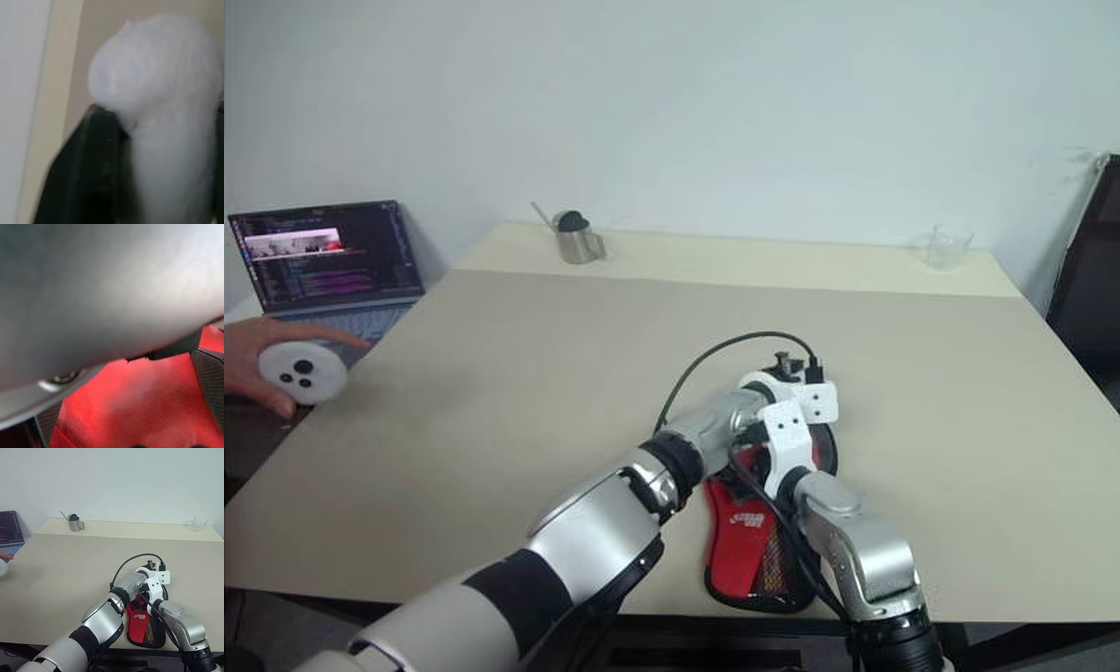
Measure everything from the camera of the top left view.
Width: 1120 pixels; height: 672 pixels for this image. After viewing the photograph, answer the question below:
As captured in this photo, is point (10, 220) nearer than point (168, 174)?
No

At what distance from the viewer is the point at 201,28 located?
76 mm

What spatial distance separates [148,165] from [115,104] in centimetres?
1.5

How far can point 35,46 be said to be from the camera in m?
0.587

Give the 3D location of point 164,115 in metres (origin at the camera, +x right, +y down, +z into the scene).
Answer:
(0.011, 0.001, 0.069)

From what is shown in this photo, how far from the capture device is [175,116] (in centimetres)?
6.8

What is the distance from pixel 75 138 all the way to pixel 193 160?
2.5 cm

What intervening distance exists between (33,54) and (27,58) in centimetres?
1.4

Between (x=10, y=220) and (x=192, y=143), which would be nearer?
(x=192, y=143)

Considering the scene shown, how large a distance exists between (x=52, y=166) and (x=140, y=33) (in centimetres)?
3.5

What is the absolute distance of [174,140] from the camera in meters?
0.069

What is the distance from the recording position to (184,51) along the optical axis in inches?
2.75

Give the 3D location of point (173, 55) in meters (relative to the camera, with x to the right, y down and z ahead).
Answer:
(0.013, -0.012, 0.069)

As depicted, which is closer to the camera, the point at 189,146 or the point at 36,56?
the point at 189,146

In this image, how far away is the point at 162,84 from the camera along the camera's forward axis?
0.223ft

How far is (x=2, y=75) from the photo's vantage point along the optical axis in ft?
1.887

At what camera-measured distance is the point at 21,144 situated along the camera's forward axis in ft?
1.958

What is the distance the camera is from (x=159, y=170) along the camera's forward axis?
2.72 inches

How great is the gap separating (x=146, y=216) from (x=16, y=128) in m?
0.549

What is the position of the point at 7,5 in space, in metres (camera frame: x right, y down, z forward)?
(-0.187, -0.190, 0.566)
